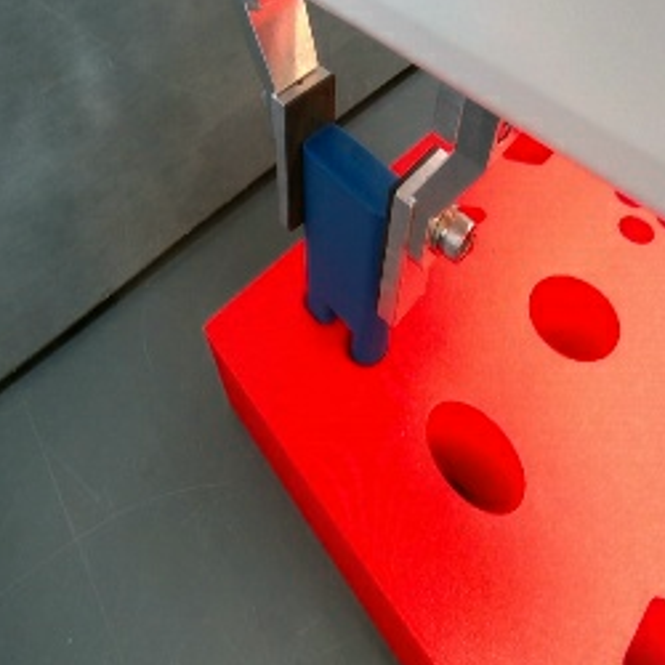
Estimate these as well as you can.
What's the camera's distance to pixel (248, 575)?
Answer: 180 millimetres
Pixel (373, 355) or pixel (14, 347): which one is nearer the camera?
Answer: pixel (373, 355)
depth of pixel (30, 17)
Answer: 231 millimetres
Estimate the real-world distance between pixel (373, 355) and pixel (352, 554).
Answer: 56 millimetres
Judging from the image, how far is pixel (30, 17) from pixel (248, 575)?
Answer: 259 millimetres
